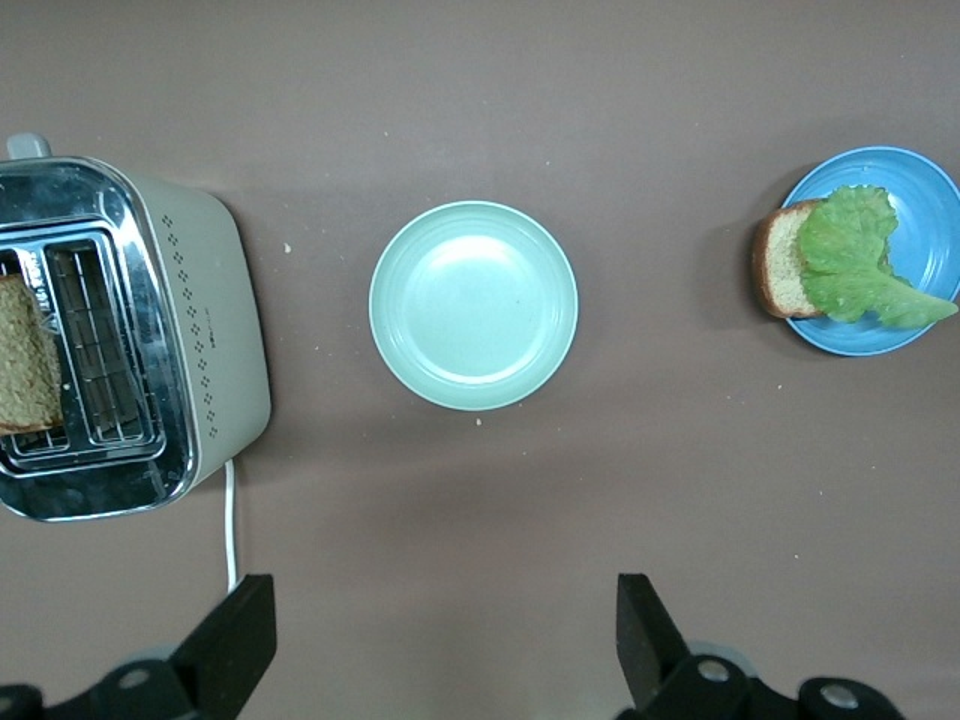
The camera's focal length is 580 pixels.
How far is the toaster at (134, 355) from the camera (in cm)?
40.7
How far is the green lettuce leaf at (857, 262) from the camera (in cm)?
56.4
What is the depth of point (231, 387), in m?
0.48
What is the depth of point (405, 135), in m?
0.55
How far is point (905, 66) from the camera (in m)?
0.55
